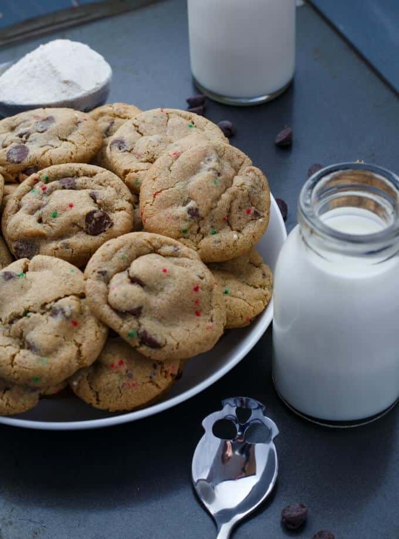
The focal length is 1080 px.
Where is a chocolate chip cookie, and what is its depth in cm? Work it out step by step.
Location: (155, 295)
Opposite edges: (95, 253), (216, 339)
Size in the image = √((216 − 95)² + (339 − 253)²) = 148 px
True size ≈ 6.8 cm
Depth = focal length × true size / size in the image = 1080 × 6.8 / 148 = 49.6 cm
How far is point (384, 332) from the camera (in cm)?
46.8
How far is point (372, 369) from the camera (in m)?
0.482
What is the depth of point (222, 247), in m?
0.520
